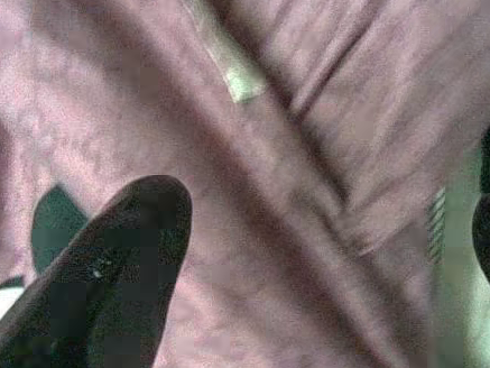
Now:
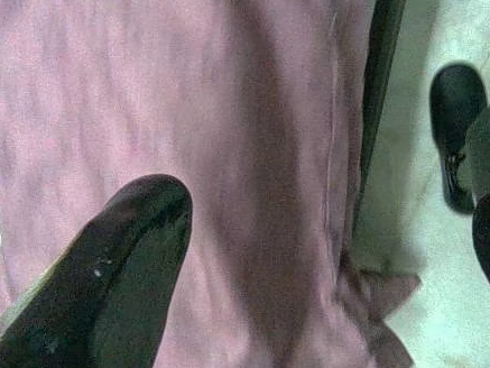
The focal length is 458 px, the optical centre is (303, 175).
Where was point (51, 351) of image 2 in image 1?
on the gripper
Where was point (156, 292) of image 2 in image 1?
on the gripper
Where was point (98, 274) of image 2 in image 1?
on the gripper
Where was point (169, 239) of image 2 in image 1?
on the gripper
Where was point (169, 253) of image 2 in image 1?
on the gripper
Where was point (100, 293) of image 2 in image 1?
on the gripper
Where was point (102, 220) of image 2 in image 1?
on the gripper
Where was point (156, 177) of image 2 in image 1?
on the gripper
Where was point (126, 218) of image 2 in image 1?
on the gripper
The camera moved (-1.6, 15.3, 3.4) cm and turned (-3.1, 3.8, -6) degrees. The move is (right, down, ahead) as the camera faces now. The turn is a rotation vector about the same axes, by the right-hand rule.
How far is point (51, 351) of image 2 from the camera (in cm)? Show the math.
Match in image 1: it moves with the camera, so can't triangulate
Estimated depth ≈ 5.5 cm
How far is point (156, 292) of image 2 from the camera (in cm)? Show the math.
Match in image 1: it moves with the camera, so can't triangulate
Estimated depth ≈ 8.5 cm
